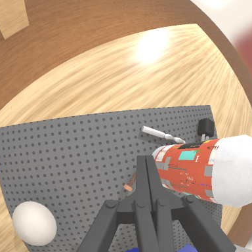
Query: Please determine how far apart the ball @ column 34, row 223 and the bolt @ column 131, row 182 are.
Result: 130 millimeters
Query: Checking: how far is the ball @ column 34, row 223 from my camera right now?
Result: 80 millimeters
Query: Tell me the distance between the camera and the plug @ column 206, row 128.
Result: 204 millimeters
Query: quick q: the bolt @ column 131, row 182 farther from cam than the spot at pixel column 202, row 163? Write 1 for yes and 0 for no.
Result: 1
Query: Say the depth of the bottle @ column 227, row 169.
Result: 67 millimeters
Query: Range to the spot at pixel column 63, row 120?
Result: 158 millimeters
